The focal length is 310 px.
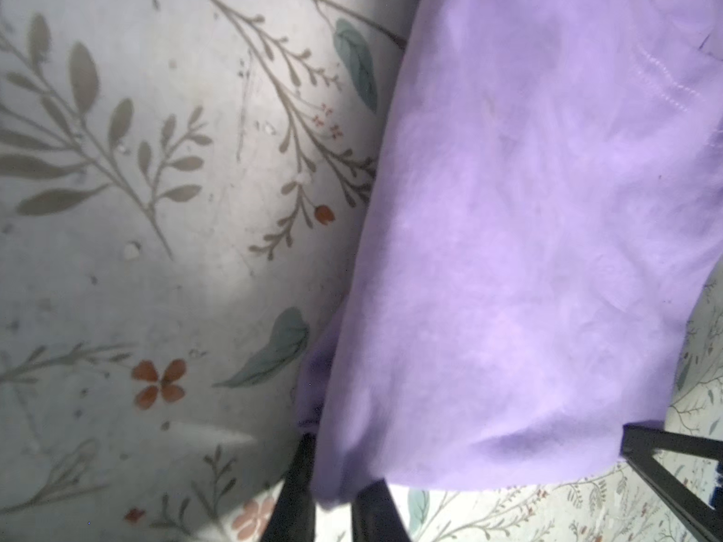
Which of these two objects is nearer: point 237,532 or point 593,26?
point 237,532

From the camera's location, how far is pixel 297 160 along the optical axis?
0.08 m

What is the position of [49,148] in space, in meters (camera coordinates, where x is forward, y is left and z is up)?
(0.055, 0.061, 0.022)

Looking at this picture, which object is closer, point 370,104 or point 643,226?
point 370,104

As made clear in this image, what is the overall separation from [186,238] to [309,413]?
5.8 centimetres

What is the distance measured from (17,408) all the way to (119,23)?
76mm

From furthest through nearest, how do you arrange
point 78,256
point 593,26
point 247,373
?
point 593,26, point 247,373, point 78,256

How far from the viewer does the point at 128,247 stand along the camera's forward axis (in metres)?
0.06

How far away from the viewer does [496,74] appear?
94mm

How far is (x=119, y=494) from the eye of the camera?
0.226 feet

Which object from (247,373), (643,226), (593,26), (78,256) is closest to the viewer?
(78,256)

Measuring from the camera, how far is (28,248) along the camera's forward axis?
55 millimetres

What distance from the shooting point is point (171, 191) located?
0.07 metres

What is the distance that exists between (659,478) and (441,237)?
0.21m

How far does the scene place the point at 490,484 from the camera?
13.6cm

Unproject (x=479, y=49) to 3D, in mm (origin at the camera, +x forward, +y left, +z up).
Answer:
(92, -33, 58)

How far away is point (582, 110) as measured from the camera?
0.12 meters

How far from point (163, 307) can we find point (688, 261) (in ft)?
0.83

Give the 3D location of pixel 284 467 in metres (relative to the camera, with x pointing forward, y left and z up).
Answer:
(0.092, 0.024, -0.056)

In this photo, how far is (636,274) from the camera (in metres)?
0.16

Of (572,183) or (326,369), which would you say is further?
(572,183)

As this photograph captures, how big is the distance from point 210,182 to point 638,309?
20.4cm

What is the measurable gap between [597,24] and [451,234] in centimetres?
8.5
